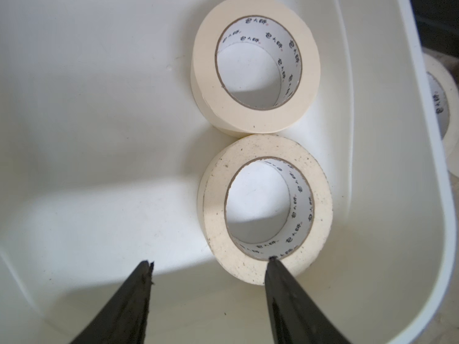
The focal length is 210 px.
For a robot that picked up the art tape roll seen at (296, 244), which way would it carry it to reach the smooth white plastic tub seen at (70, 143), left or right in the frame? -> left
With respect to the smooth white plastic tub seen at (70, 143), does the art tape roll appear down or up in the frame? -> down
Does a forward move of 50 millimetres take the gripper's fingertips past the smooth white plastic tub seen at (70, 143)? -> no
